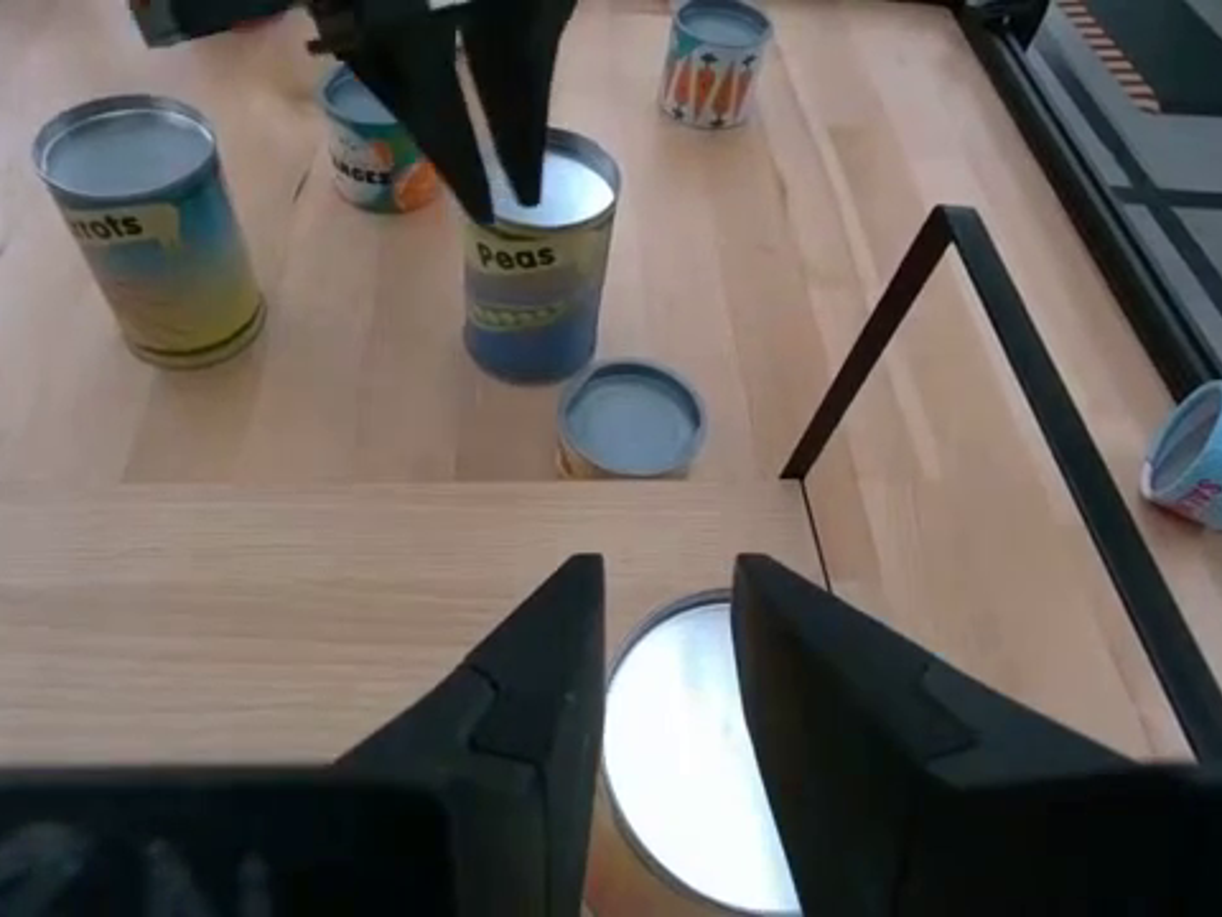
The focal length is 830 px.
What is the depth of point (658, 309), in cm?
44.2
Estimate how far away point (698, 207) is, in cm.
49.4
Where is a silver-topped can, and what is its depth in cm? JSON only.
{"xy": [726, 42], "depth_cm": 51.3}
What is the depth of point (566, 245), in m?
0.34
